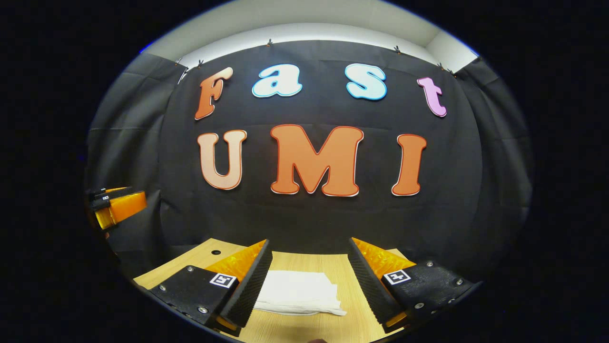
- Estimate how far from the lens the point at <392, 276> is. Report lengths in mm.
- roughly 62 mm
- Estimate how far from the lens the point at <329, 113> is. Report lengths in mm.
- roughly 581 mm
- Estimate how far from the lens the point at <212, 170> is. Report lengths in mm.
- roughly 659 mm
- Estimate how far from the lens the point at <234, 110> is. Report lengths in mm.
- roughly 612 mm
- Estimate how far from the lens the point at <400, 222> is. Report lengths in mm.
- roughly 629 mm
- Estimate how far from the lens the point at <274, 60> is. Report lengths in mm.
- roughly 558 mm
